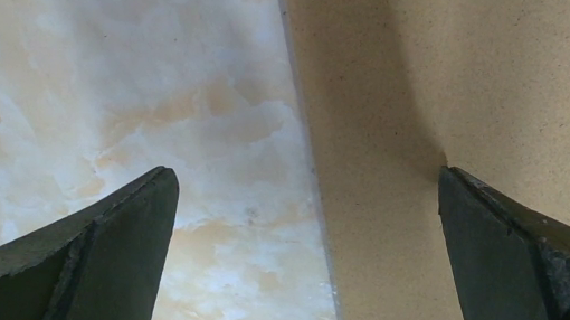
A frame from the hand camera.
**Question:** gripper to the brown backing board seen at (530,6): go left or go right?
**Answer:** right

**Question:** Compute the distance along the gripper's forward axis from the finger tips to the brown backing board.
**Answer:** 2.2 centimetres

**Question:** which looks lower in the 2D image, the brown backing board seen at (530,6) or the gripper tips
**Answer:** the gripper tips

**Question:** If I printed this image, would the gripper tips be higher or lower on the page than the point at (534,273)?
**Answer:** higher

